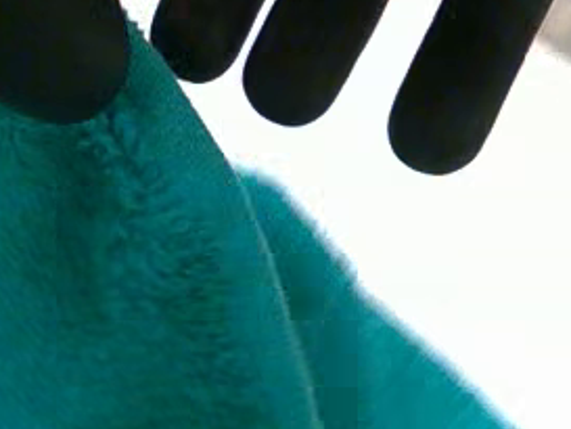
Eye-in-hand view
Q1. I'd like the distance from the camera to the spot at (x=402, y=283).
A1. 30.9 cm.

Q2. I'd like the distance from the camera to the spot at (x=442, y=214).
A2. 35.9 cm.

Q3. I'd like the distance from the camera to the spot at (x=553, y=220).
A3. 39.9 cm.

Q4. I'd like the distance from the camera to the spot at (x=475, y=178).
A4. 40.1 cm.

